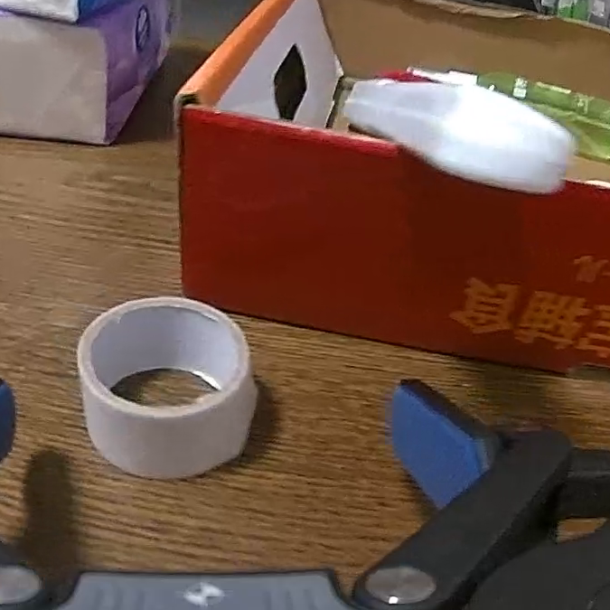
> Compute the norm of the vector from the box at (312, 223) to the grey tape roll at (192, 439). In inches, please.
2.8
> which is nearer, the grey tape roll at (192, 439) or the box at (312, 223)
grey tape roll
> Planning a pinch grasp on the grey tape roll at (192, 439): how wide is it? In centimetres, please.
4.1
